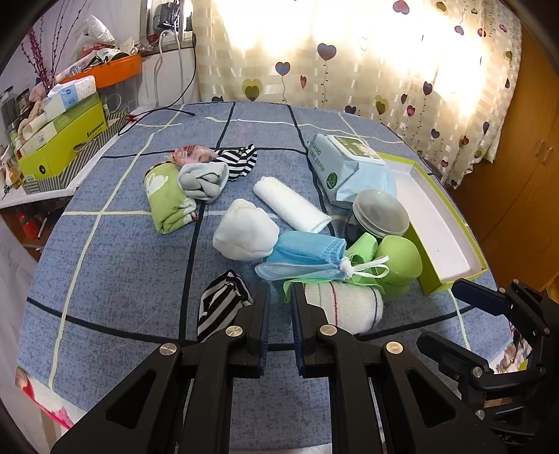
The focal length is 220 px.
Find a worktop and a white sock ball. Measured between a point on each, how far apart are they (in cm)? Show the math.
Worktop: pixel (115, 265), depth ≈ 19.4 cm
White sock ball: pixel (245, 232), depth ≈ 19.2 cm
Offset in the image plane ≈ 16.1 cm
Depth offset = 19.4 − 19.2 = 0.2 cm
Distance = √(offset in the image plane² + depth offset²) = √(16.1² + 0.2²) = 16.1 cm
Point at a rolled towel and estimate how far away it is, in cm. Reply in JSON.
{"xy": [344, 307], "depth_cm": 15.7}
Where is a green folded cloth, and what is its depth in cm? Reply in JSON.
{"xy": [166, 201], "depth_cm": 22.6}
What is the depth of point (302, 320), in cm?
8.5
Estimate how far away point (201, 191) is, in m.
0.230
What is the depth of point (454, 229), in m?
0.294
